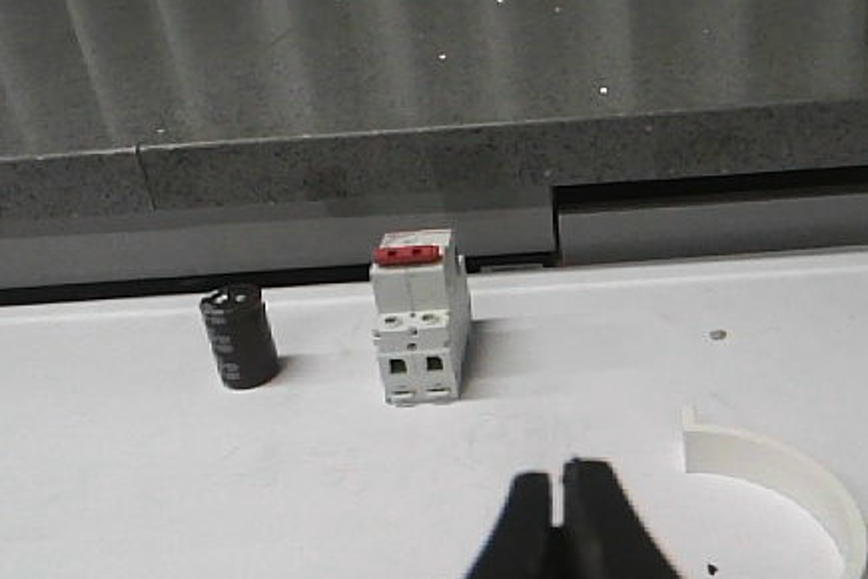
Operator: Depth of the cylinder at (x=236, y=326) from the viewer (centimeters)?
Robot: 48.9 cm
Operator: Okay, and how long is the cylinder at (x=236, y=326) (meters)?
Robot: 0.053 m
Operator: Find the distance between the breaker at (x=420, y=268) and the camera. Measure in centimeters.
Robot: 46.2 cm
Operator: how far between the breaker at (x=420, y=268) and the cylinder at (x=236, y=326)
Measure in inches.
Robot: 4.0 in
